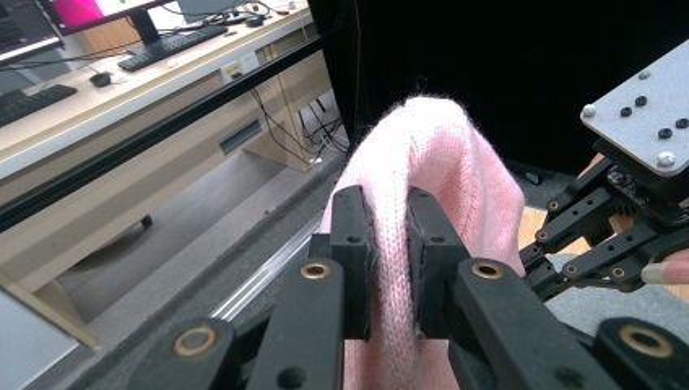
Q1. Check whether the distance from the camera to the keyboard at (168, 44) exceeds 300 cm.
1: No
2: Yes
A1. 1: No

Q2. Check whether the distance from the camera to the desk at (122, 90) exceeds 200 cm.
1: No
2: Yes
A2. 1: No

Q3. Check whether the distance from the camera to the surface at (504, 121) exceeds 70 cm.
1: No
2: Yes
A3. 2: Yes

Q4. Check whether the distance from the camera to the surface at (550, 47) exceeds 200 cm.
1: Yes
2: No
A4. 2: No

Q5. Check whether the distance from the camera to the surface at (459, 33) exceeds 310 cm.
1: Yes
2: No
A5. 2: No

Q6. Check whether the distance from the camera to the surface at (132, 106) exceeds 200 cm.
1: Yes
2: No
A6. 2: No

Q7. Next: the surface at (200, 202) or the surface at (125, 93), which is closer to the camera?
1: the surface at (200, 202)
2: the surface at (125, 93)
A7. 2: the surface at (125, 93)

